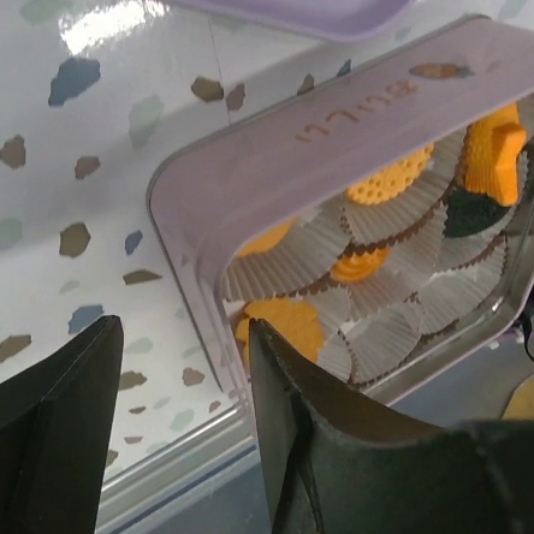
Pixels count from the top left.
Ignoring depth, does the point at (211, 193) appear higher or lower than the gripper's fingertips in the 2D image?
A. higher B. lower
A
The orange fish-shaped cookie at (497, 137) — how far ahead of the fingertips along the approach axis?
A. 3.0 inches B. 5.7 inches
A
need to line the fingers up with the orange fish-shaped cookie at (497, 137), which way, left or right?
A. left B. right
B
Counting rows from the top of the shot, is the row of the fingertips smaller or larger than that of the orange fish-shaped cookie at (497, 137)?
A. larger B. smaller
A
